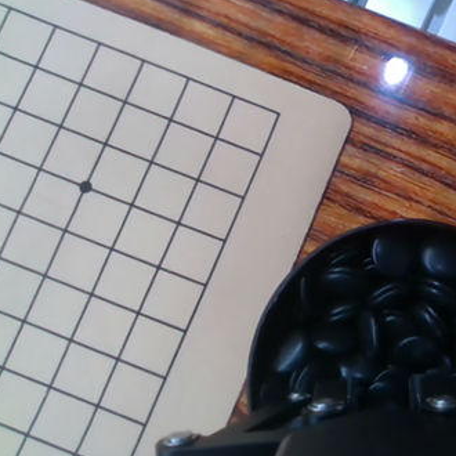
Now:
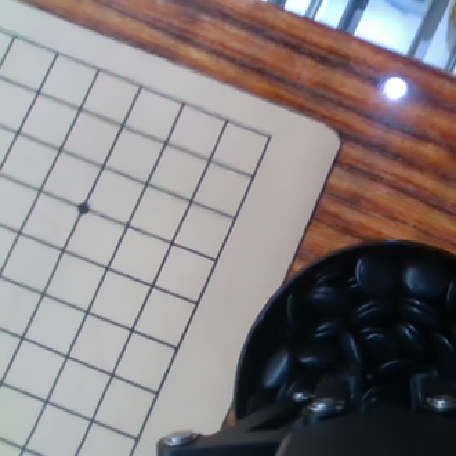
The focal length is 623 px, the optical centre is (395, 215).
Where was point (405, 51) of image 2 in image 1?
[418, 25]
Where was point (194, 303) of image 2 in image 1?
[202, 285]
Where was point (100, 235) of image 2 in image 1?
[103, 215]
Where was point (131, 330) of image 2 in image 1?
[138, 313]
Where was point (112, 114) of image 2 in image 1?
[114, 89]
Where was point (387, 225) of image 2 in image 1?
[401, 205]
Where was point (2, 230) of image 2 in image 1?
[0, 209]
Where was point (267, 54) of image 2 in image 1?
[275, 27]
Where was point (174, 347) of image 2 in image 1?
[183, 330]
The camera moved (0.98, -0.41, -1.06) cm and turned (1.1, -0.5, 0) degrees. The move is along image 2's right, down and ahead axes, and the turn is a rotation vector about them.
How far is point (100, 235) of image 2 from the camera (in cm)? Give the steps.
In image 1: (103, 215)
Lens distortion: small
Corrected for the turn = (103, 215) rotated by (-1.1, 0.5, 0) degrees = (110, 227)
Disparity in x = 110 - 100 = 10 px
Pixels from centre = 110 - 395 = -285 px
Depth = (focal length * move right - pixels from centre * move ahead) / disparity = (623 * 0.98 - (-285) * (-1.06)) / 10 = (610.54 - 302.1) / 10 = 308.44 / 10 = 30.8 cm
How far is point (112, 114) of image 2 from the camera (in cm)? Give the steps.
In image 1: (114, 89)
Lens distortion: small
Corrected for the turn = (114, 89) rotated by (-1.1, 0.5, 0) degrees = (122, 102)
Disparity in y = 102 - 114 = -12 px
Pixels from centre = 102 - 215 = -113 px
Depth = (focal length * move down - pixels from centre * move ahead) / disparity = (623 * (-0.41) - (-113) * (-1.06)) / (-12) = (-255.43 - 119.78) / (-12) = -375.21 / (-12) = 31.3 cm
